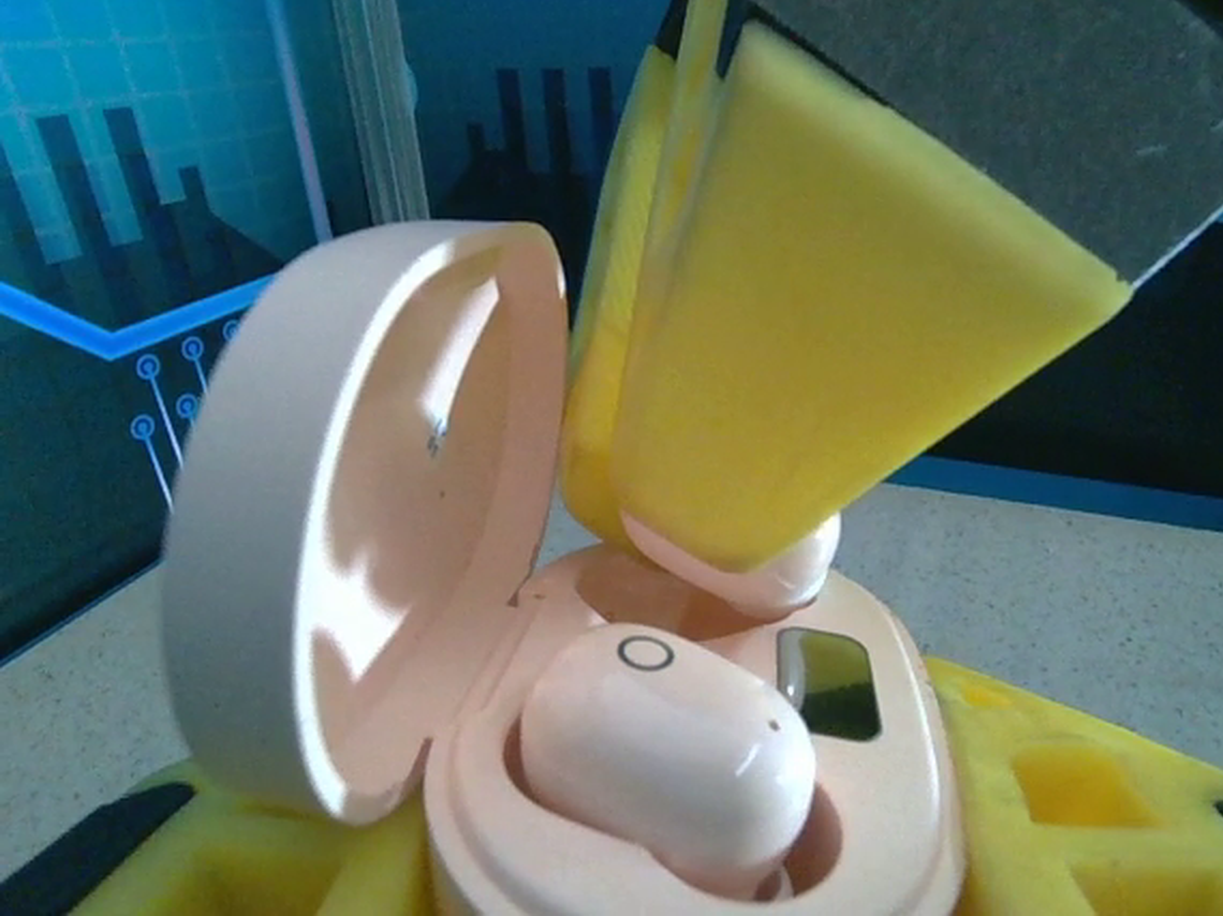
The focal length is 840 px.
Which is it in the photo: is the lid at 365,485 to the left or to the right of the pink earbud at 655,743?

Left

Starting at the lid at 365,485 in the picture, would you move down or up to reach the pink earbud at 655,743?

Down

Quick check: is the pink earbud at 655,743 more than 0.009 m wide?

Yes

